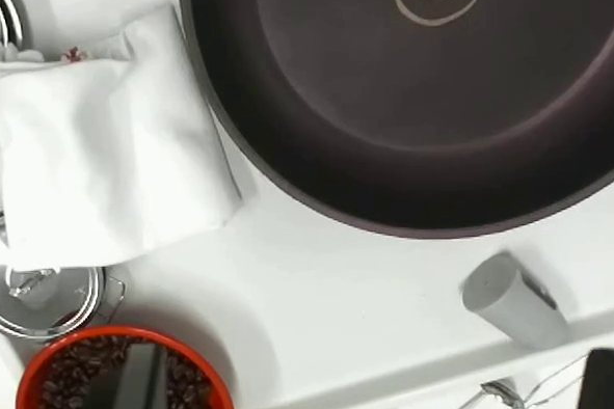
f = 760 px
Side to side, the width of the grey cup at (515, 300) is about 4.4cm.
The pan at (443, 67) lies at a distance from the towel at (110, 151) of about 21.9cm.
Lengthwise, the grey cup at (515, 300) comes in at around 7.6cm.
